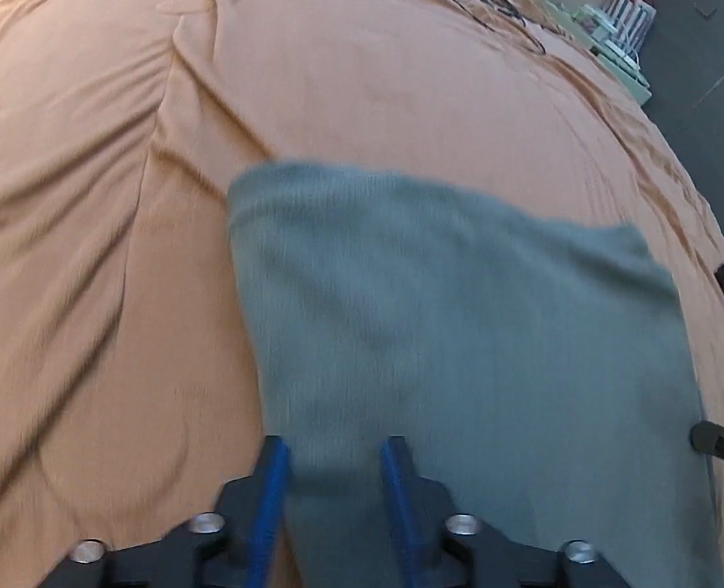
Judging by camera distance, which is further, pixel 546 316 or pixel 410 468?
pixel 546 316

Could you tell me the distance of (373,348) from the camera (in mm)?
127

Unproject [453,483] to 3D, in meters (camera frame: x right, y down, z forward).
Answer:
(0.031, 0.060, 0.116)

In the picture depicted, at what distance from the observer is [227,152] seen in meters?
0.19

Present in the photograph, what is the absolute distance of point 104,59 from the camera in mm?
205

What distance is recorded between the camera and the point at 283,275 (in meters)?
0.14

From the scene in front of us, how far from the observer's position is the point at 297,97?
231 mm

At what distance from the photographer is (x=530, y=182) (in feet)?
0.90

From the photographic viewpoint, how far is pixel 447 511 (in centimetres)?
7.6

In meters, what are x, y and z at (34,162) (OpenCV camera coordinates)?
(-0.161, -0.073, 0.143)

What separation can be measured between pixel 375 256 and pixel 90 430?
0.12 m

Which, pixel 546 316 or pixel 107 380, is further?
pixel 546 316

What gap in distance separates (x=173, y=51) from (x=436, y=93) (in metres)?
0.20

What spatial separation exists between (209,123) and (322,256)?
4.69 inches

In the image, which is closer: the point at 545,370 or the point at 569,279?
the point at 545,370

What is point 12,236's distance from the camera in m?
0.12

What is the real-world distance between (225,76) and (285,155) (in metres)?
0.09

